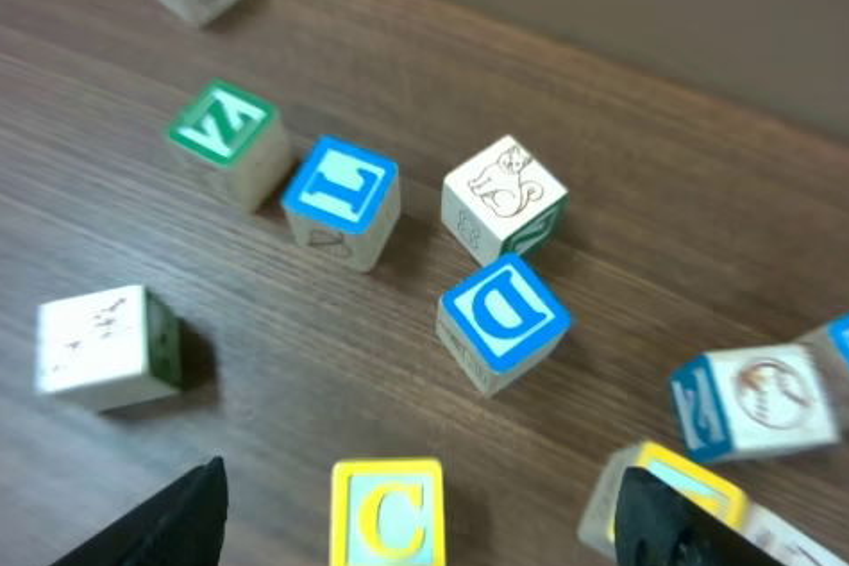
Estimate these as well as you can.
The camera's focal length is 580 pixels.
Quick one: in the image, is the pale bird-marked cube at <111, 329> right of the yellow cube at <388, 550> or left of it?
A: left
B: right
A: left
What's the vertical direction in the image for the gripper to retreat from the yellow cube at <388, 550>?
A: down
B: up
B: up
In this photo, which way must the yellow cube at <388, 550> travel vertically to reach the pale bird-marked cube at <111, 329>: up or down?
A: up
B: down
A: up
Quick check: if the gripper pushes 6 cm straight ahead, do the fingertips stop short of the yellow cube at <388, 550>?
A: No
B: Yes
A: No
